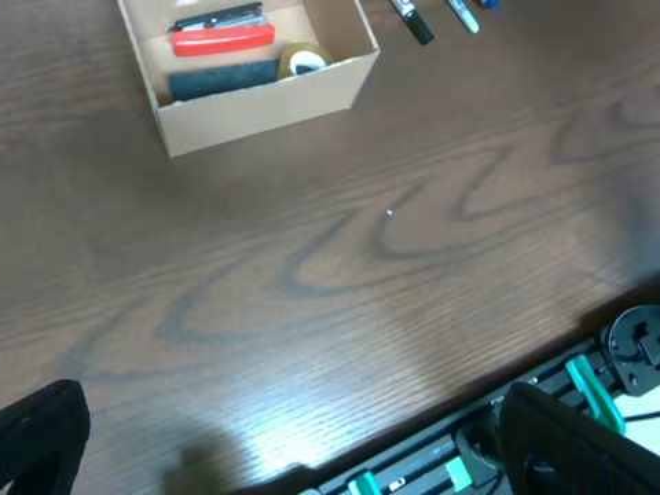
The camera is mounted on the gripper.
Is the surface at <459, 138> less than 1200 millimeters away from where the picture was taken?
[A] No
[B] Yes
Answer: B
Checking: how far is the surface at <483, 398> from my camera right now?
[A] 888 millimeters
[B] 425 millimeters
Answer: B
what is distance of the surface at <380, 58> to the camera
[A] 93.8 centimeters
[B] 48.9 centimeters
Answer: B
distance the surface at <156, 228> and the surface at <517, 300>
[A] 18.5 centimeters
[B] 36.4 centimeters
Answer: B
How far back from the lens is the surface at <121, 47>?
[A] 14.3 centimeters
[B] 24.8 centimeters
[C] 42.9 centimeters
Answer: C
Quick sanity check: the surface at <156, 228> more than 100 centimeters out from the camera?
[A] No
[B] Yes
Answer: A
